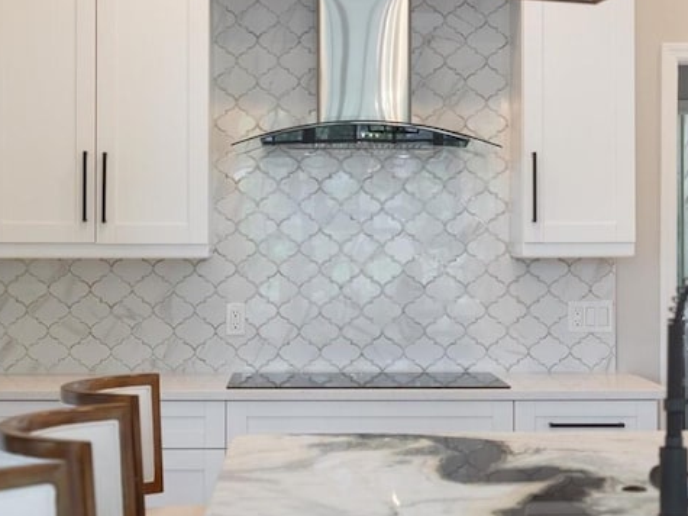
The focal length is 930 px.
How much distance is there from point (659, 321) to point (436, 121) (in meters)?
1.24

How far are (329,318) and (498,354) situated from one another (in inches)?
28.3

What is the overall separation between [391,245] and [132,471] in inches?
81.5

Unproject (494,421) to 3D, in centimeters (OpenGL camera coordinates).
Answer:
(55, -59, -335)

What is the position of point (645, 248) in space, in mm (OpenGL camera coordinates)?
(1243, 39, -3845)

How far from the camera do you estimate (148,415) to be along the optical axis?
2418mm

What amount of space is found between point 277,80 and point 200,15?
467 millimetres

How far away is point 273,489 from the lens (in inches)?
67.2

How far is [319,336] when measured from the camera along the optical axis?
383 centimetres

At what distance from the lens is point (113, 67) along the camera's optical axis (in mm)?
3480

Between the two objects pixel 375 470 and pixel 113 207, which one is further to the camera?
pixel 113 207

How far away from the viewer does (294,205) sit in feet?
12.6

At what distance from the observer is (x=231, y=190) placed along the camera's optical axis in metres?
3.82

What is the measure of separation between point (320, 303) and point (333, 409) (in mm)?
625

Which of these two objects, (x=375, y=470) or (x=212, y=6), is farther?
(x=212, y=6)

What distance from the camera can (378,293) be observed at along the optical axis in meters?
3.85

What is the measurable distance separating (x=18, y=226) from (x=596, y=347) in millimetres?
2360

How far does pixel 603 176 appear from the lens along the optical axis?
3.55 m

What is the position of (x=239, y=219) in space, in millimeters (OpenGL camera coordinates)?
(-433, 159, -3832)

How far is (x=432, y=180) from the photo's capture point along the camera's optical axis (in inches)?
152
